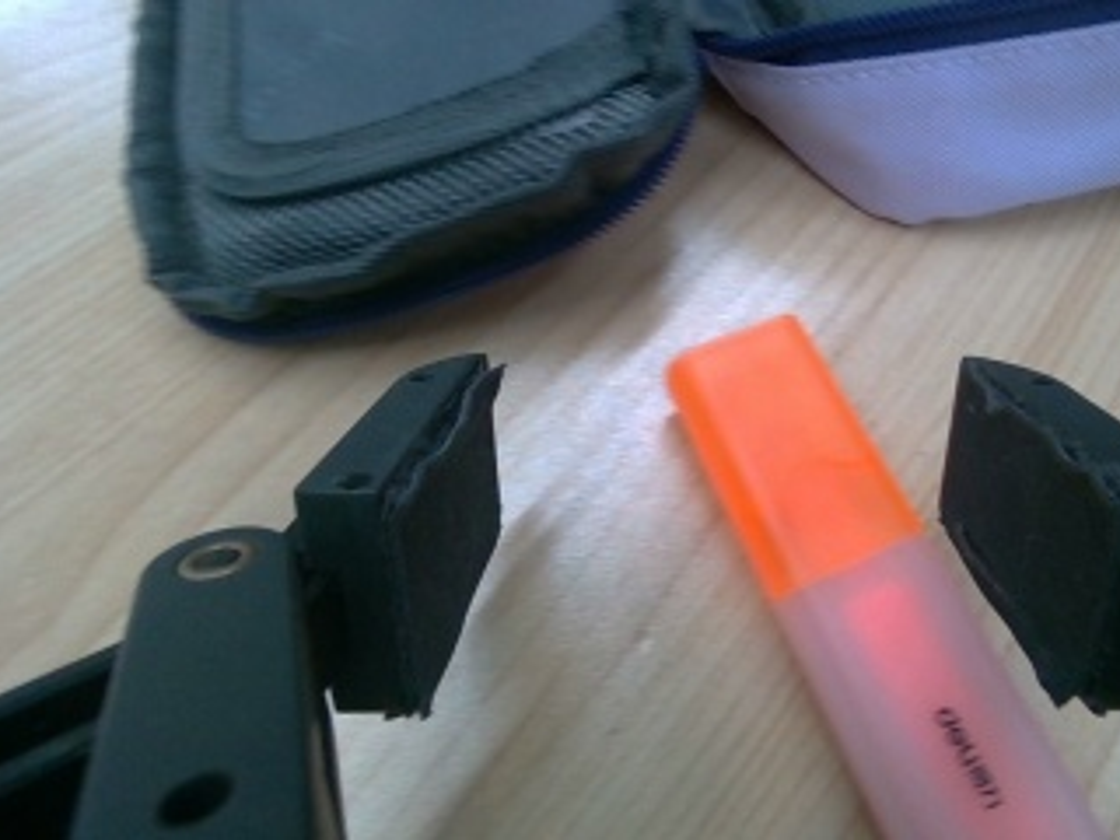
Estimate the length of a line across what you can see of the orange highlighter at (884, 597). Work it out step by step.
Physical size ≈ 2.6 cm
Edge pixels: (792, 649), (951, 561)
Size in the image = √((951 - 792)² + (649 - 561)²) = 182 px
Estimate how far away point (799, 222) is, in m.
0.149
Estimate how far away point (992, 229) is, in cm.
15.0
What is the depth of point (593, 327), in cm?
13.7
